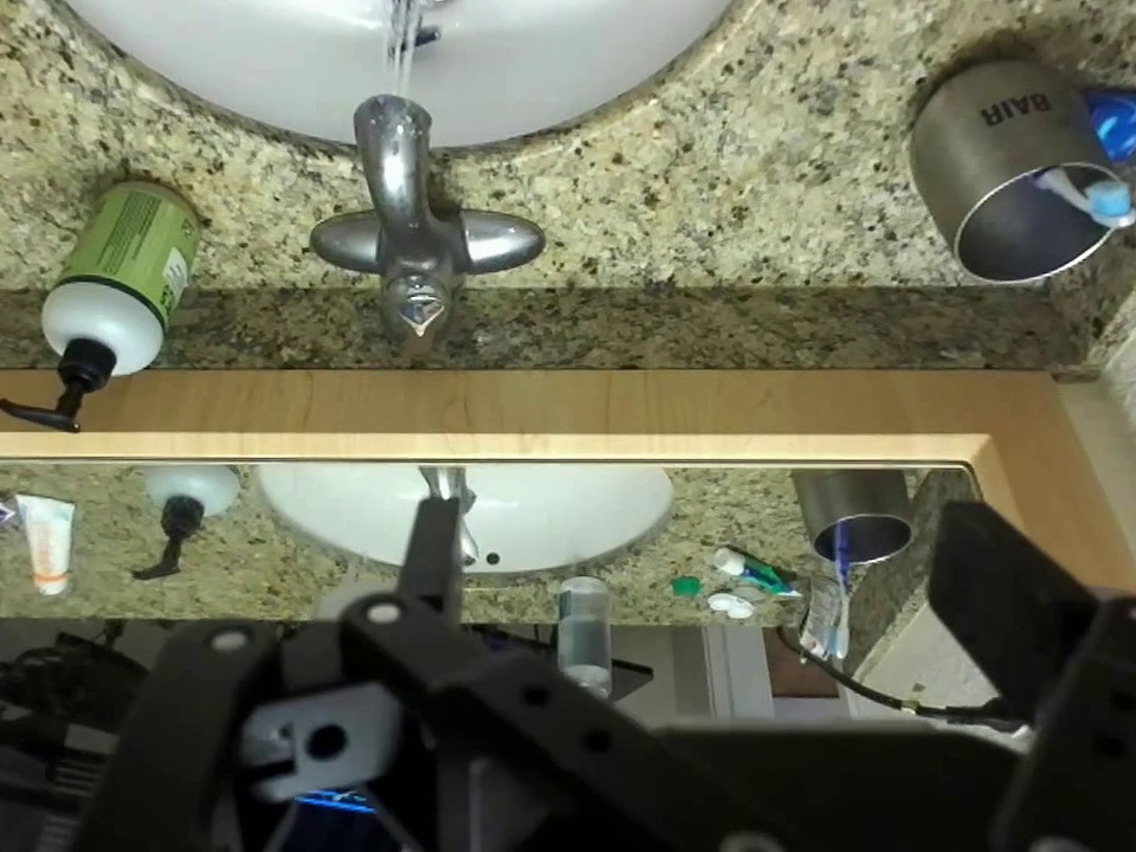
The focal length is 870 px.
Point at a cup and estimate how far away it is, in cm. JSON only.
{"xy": [1002, 143], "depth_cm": 43.4}
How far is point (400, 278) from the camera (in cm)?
53.9
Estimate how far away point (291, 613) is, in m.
1.089
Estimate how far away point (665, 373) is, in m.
0.580
